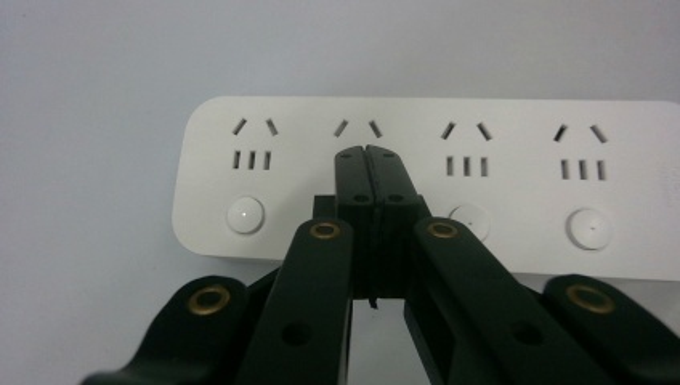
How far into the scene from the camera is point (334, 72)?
181 mm

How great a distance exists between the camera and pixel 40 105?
0.19 m

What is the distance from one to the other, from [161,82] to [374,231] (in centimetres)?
16.6

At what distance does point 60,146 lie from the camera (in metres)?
0.19

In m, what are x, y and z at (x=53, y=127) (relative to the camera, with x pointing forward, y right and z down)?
(0.189, -0.157, -0.036)

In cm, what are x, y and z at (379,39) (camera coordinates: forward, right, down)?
(18.3, 2.1, -8.1)

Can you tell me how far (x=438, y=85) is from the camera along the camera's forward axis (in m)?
0.17

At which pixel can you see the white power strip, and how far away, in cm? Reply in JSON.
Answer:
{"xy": [497, 185], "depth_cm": 13.1}

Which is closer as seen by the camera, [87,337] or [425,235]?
[425,235]

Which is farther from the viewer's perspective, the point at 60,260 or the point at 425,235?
the point at 60,260

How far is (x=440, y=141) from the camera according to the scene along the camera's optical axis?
13.6cm

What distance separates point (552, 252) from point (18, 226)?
0.25m

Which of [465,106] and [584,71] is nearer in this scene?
[465,106]

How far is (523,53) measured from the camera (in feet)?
0.57

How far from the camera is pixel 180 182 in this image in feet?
0.47

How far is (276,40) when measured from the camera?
189mm

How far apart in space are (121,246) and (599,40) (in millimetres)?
257

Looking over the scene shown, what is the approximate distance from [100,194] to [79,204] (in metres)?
0.01
